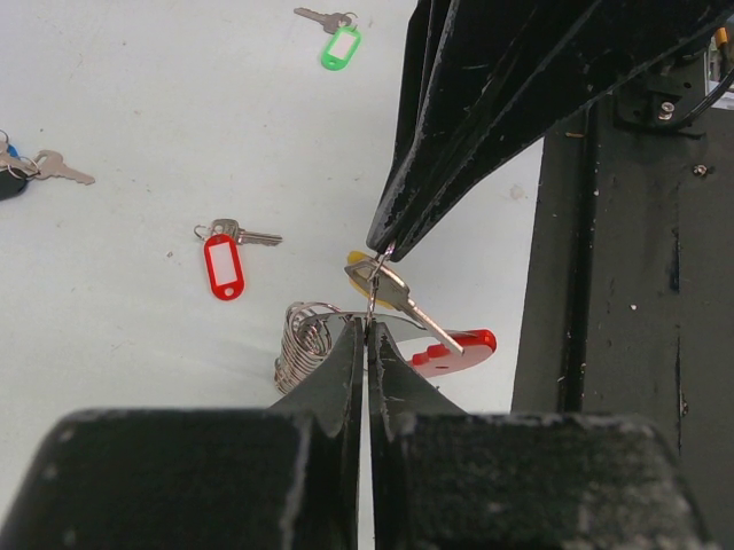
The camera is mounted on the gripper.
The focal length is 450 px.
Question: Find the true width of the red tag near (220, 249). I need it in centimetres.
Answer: Best guess: 2.2 centimetres.

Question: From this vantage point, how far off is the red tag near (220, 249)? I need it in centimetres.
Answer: Roughly 31.1 centimetres from the viewpoint.

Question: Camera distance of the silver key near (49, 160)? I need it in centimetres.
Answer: 34.0 centimetres.

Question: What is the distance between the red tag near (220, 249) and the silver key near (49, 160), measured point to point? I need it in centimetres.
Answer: That's roughly 16.0 centimetres.

